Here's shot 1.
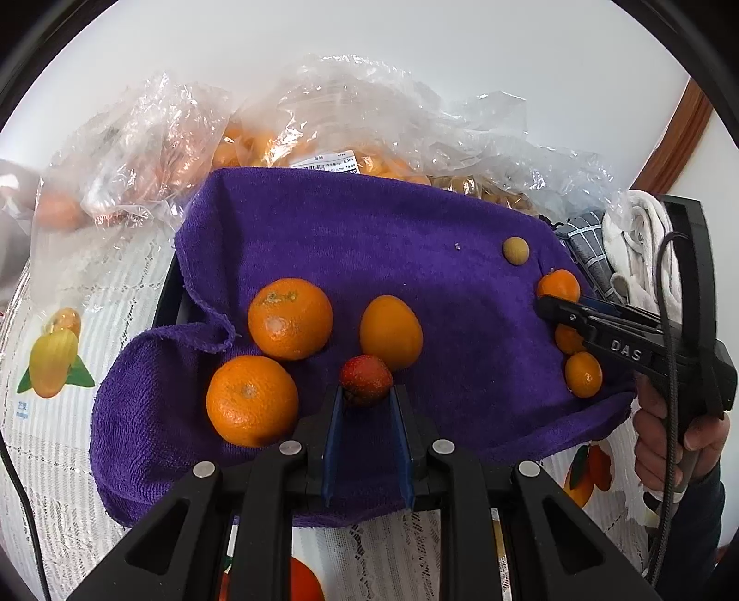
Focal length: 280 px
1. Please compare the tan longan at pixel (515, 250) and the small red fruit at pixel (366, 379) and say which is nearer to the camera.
The small red fruit.
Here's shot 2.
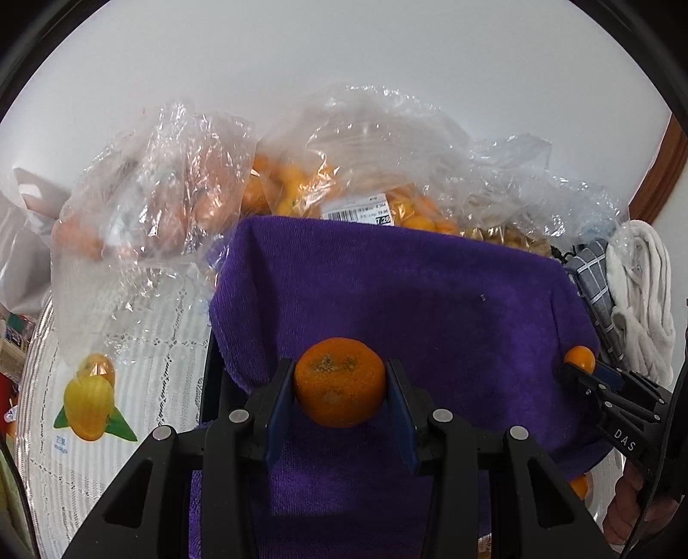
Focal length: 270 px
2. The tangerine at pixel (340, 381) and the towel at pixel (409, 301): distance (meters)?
About 0.112 metres.
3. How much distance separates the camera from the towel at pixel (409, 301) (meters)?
About 0.195 metres.
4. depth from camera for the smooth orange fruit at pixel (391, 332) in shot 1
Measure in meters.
About 0.136 metres.
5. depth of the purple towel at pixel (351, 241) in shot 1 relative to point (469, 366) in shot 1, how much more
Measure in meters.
About 0.035 metres.
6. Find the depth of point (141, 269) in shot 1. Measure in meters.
About 0.149 metres.
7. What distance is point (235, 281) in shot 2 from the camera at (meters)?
About 0.145 metres.
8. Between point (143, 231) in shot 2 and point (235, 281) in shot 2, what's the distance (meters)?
About 0.099 metres.
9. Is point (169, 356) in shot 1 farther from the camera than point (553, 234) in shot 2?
Nope.
